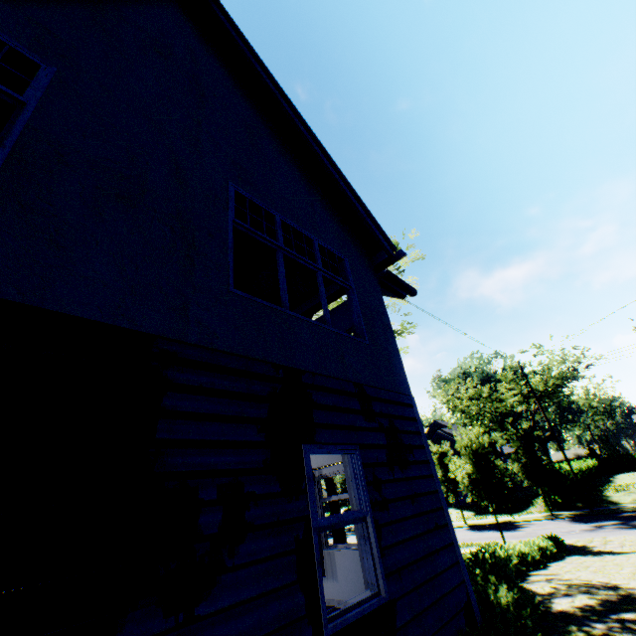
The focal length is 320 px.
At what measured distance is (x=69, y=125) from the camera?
322 centimetres

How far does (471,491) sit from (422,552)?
1731 centimetres

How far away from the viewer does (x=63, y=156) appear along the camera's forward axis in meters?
3.02

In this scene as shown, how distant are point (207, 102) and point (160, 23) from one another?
1.65m

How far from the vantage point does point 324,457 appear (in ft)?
27.3

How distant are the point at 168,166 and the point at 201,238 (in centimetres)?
106

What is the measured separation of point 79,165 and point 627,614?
421 inches

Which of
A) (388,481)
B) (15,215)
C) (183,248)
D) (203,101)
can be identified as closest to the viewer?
(15,215)

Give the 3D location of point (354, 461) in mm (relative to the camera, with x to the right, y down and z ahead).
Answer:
(469, 1856, 4109)

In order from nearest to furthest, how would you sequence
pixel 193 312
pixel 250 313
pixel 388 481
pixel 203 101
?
1. pixel 193 312
2. pixel 250 313
3. pixel 388 481
4. pixel 203 101

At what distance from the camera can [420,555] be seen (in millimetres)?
4191

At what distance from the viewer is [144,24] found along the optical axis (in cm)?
512

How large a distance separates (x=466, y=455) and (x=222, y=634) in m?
20.9

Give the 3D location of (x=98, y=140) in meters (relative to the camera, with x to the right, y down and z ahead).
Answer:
(-2.35, -1.90, 3.41)

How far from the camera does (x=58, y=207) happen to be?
2764 mm

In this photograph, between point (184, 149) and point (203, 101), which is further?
point (203, 101)

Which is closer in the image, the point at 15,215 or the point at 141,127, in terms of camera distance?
the point at 15,215

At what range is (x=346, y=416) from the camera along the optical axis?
171 inches

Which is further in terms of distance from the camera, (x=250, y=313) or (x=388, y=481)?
(x=388, y=481)

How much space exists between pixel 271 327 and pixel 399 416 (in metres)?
2.86

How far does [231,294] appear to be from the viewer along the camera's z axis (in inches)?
150

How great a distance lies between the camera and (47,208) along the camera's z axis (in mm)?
2691

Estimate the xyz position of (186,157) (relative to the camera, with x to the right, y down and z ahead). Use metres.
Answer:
(-1.81, -2.20, 4.36)
